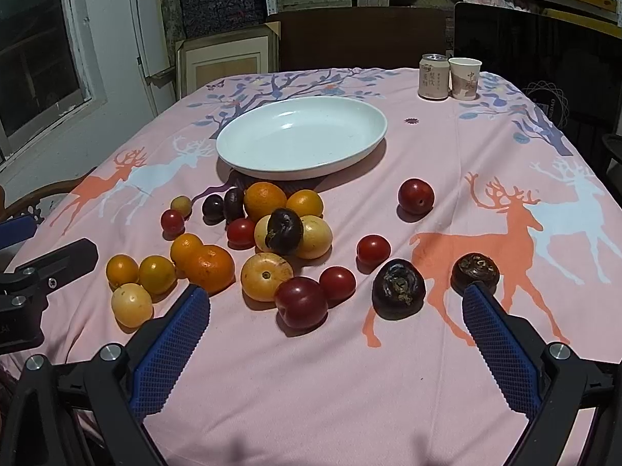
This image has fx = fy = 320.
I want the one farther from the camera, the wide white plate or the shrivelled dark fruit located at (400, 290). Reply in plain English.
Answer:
The wide white plate, I'd say.
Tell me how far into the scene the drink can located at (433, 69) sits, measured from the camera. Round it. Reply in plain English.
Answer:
It's roughly 58 cm from the lens.
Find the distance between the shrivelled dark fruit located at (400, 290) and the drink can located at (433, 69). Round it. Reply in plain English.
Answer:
Roughly 50 cm in a straight line.
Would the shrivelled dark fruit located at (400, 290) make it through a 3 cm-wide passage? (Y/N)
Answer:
N
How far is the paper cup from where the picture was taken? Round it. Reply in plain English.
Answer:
It's 57 cm away.
